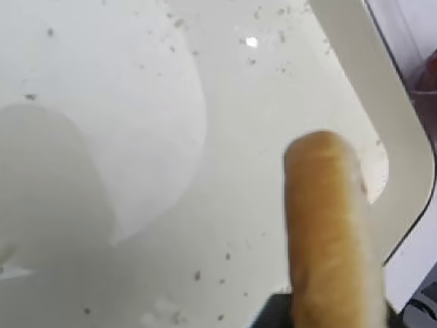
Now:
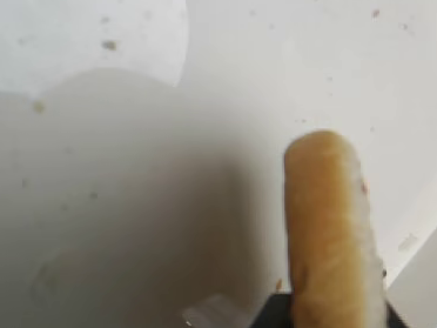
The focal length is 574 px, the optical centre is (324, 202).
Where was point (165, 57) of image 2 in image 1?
[77, 102]
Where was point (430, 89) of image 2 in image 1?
[319, 117]
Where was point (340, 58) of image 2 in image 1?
[226, 96]
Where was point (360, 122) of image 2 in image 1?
[254, 144]
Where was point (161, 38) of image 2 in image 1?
[73, 90]
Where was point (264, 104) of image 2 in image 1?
[164, 132]
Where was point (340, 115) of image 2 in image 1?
[234, 139]
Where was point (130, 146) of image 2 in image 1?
[57, 165]
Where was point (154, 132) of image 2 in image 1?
[74, 155]
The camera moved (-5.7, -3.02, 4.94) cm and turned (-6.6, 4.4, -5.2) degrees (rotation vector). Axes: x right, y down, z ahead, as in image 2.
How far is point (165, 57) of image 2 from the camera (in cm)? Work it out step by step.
Match in image 1: (77, 102)
Lens distortion: small
With the camera's turn undone = (77, 102) rotated by (6.6, -4.4, 5.2) degrees = (28, 1)
Parallax in x = 28 − 165 = -137 px
Pixels from centre = 28 − 324 = -296 px
Depth = (focal length × move right − pixels from centre × move ahead) ÷ parallax = (574 × (-5.7) − (-296) × 4.94) ÷ (-137) = (-3271.8 − (-1462.24)) ÷ (-137) = -1809.56 ÷ (-137) = 13.2 cm
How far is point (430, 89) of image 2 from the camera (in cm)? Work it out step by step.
Match in image 1: (319, 117)
Lens distortion: small
With the camera's turn undone = (319, 117) rotated by (6.6, -4.4, 5.2) degrees = (285, 45)
Parallax in x = 285 − 430 = -145 px
Pixels from centre = 285 − 324 = -39 px
Depth = (focal length × move right − pixels from centre × move ahead) ÷ parallax = (574 × (-5.7) − (-39) × 4.94) ÷ (-145) = (-3271.8 − (-192.66)) ÷ (-145) = -3079.14 ÷ (-145) = 21.2 cm
